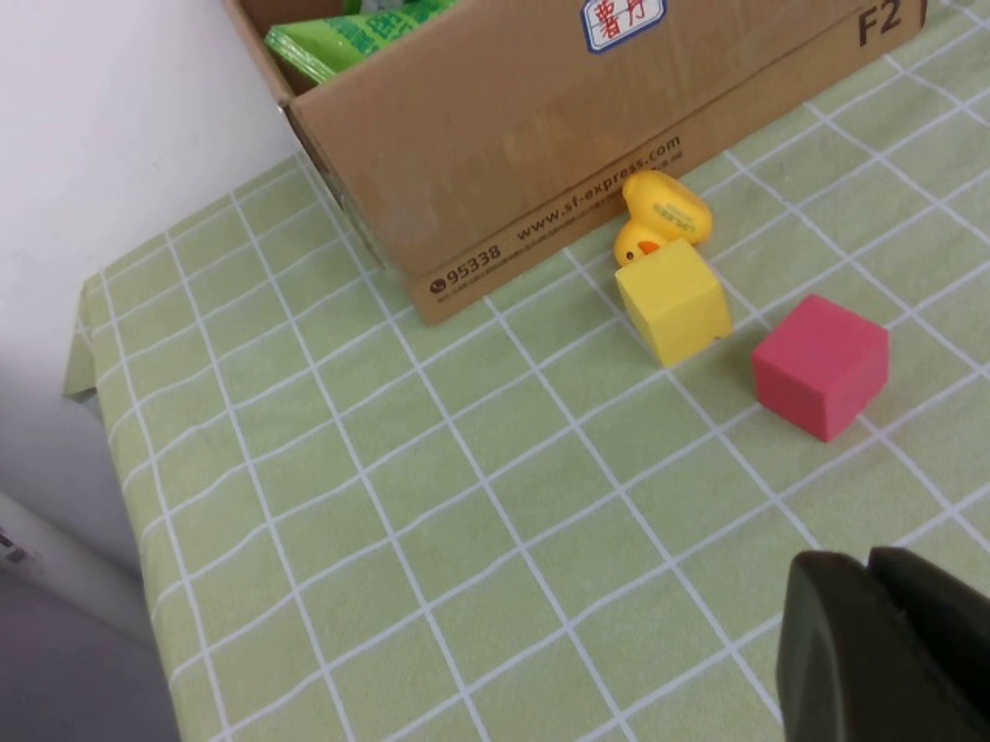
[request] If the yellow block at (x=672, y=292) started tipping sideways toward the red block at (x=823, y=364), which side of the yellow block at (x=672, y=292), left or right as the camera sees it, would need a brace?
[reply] right
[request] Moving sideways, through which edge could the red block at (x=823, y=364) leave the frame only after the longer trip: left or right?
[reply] left
